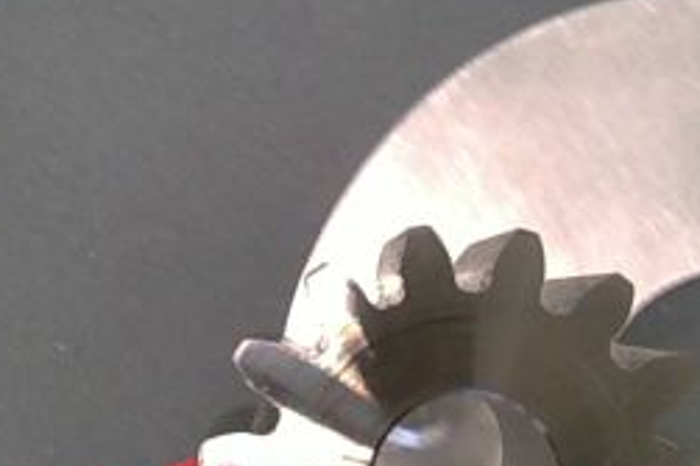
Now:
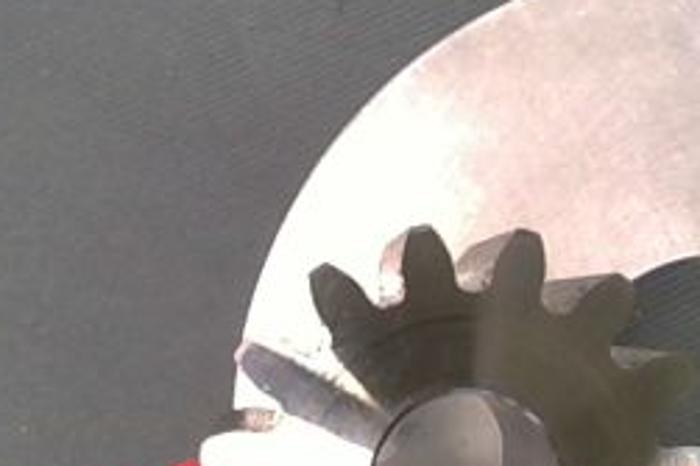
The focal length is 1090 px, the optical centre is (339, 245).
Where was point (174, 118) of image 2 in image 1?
[241, 68]
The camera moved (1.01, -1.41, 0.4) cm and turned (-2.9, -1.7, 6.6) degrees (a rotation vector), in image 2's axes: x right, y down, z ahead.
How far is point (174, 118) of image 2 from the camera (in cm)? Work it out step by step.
In image 1: (241, 68)
Lens distortion: small
Corrected for the turn = (241, 68) rotated by (2.9, 1.7, -6.6) degrees = (250, 22)
Parallax in y = 22 - 118 = -96 px
Pixels from centre = 22 - 245 = -223 px
Depth = (focal length × move down - pixels from centre × move ahead) / parallax = (1090 × (-1.41) - (-223) × 0.4) / (-96) = (-1536.9 - (-89.2)) / (-96) = -1447.7 / (-96) = 15.1 cm
